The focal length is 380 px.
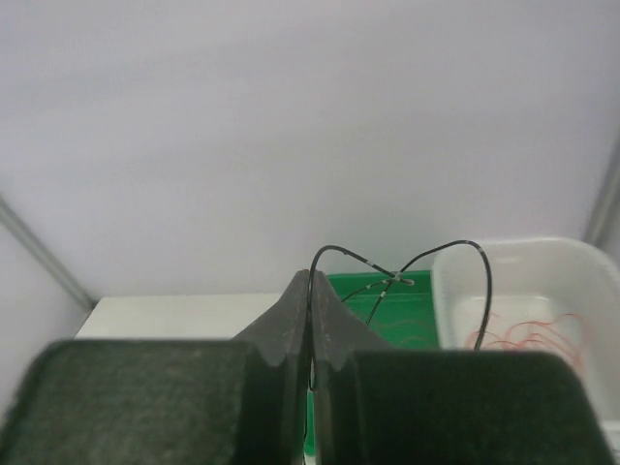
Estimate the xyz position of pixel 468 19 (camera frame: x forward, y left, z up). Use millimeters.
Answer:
(507, -217, 290)

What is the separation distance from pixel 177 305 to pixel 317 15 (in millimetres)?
762

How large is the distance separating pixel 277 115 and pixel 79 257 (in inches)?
26.86

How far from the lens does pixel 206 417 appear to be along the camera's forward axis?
0.095 ft

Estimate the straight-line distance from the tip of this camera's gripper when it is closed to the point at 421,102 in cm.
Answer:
52.4

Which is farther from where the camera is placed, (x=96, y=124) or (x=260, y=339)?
(x=96, y=124)

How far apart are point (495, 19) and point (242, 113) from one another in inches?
15.74

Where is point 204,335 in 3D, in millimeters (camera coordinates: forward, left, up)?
(889, 246, -240)

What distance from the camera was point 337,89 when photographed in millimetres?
594

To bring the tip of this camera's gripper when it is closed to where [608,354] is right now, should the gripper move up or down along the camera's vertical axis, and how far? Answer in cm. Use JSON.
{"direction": "down", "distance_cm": 17.8}

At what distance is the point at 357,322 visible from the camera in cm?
9.0

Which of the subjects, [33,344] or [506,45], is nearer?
[506,45]

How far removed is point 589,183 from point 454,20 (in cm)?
36.9

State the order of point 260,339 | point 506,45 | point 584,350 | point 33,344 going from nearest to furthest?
1. point 260,339
2. point 506,45
3. point 584,350
4. point 33,344

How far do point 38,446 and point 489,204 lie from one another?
2.474 feet

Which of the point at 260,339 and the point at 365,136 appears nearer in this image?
the point at 260,339

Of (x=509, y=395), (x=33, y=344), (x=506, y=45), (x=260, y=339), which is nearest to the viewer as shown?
(x=509, y=395)

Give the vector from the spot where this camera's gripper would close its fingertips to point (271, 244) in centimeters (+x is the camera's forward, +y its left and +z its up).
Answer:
(68.7, 8.1, -0.5)

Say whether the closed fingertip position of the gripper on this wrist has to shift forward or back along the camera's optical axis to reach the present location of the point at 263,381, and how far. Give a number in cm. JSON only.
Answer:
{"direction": "back", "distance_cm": 11.0}

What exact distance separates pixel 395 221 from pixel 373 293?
0.199 metres

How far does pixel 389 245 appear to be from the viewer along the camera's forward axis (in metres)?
0.789

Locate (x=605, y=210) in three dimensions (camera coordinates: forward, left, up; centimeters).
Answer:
(63.9, -51.2, 4.0)

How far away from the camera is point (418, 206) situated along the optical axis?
716 mm

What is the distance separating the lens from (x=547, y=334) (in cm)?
70.6

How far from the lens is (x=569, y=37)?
502mm

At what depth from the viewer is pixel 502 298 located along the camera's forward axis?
78.7cm

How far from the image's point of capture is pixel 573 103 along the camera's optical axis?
555 mm
